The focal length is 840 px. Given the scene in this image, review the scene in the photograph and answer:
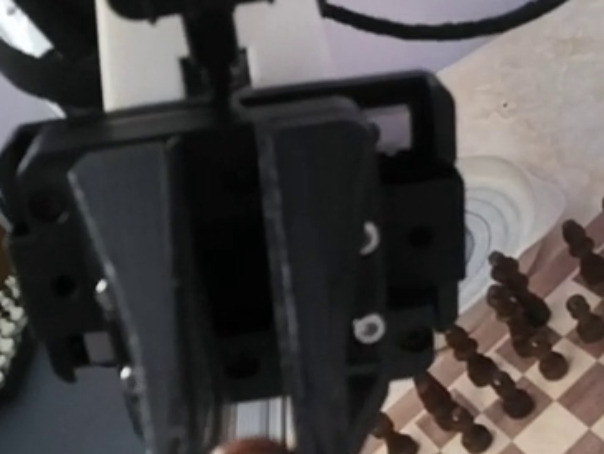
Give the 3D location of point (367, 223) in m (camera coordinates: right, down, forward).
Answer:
(0.012, -0.001, 0.154)

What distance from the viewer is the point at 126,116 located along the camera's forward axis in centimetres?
17.9

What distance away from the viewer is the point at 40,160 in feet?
0.530

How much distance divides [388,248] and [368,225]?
32 millimetres

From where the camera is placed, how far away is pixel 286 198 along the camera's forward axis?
14.4cm

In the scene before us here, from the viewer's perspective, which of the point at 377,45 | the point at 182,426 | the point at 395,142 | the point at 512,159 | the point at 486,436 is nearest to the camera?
the point at 182,426

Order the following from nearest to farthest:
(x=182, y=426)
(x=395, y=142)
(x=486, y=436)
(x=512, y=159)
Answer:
(x=182, y=426) < (x=395, y=142) < (x=486, y=436) < (x=512, y=159)

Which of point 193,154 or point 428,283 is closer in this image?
point 193,154

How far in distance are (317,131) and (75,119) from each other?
6.1 centimetres

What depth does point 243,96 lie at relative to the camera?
182mm

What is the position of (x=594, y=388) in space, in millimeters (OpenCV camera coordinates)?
(149, 81, 409)

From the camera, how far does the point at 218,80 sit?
189 millimetres

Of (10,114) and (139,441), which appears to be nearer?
(139,441)

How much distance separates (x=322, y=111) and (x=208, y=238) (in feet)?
0.120

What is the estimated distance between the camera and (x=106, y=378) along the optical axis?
0.768 meters

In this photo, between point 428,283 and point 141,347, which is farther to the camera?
point 428,283

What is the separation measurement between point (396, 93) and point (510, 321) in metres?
0.293

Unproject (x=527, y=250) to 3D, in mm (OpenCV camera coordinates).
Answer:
(141, 14, 520)

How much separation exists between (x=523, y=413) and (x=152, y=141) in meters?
0.320

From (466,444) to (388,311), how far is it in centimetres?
26.9

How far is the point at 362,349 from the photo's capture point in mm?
168

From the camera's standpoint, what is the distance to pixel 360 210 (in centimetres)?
14.3

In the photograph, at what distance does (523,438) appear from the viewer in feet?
1.355
